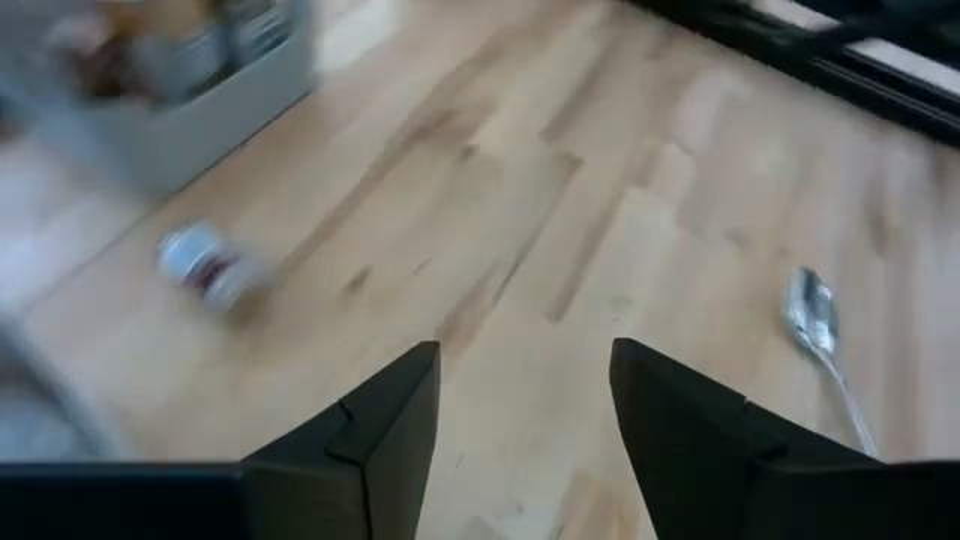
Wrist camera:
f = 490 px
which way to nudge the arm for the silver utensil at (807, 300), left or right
My answer: right.

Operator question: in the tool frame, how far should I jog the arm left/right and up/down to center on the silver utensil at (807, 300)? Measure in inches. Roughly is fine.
Move 9 inches right and 3 inches down.

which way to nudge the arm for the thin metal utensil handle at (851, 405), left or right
My answer: right.

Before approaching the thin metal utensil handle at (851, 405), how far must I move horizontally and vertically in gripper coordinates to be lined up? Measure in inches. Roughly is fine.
You'd move 9 inches right and 5 inches down.

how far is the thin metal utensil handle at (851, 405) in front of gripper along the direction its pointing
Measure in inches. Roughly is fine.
7 inches ahead.

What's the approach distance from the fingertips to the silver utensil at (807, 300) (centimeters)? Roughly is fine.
Looks like 23 centimeters.

